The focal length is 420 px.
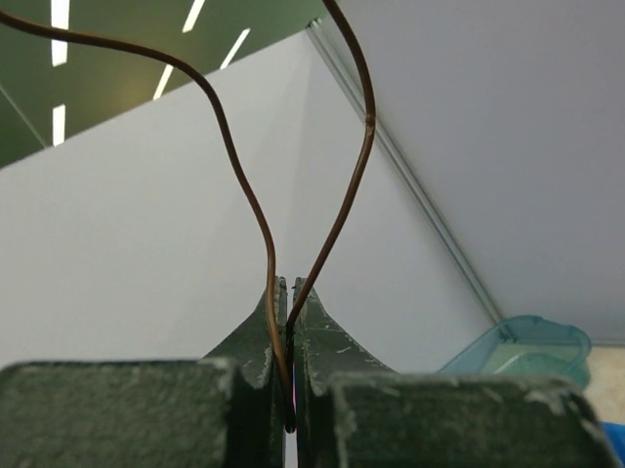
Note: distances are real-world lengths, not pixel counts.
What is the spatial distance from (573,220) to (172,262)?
2.619 feet

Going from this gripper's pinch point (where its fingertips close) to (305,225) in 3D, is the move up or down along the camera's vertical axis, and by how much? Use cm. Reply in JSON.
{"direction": "up", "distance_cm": 3.7}

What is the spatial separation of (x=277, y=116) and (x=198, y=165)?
22.0 centimetres

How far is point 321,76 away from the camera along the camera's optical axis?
3.305 feet

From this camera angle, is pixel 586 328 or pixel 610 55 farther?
pixel 586 328

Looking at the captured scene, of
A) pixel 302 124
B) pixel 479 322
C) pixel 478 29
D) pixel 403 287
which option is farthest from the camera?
pixel 479 322

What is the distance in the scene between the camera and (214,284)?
2.619 ft

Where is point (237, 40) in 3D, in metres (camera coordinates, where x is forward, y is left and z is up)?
(2.566, 0.462, 1.193)

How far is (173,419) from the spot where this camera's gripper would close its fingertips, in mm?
112

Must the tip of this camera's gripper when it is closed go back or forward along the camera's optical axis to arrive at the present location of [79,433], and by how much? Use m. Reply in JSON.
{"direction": "back", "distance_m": 0.117}

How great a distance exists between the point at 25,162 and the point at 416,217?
33.47 inches

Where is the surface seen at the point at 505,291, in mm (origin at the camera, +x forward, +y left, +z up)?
(1093, -489, -145)

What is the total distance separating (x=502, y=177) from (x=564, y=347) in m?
0.398

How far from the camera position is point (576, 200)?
0.846 meters

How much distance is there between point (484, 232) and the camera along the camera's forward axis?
103.5cm

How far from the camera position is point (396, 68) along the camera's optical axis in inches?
37.20

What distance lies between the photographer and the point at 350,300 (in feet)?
3.081

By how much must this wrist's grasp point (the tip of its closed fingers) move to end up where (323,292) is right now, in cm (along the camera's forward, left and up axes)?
(75.7, -3.0, -10.5)

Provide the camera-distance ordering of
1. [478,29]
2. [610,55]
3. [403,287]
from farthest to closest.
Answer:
1. [403,287]
2. [478,29]
3. [610,55]

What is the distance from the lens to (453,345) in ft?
3.535

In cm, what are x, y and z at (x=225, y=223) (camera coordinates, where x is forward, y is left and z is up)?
(82.8, 17.4, 2.0)

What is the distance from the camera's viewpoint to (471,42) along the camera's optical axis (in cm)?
80.9

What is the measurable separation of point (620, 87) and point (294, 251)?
63.0 cm

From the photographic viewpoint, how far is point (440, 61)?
0.870 m

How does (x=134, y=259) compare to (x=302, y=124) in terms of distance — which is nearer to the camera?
(x=134, y=259)

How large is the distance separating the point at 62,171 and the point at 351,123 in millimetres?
639

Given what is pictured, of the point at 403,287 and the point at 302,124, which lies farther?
the point at 403,287
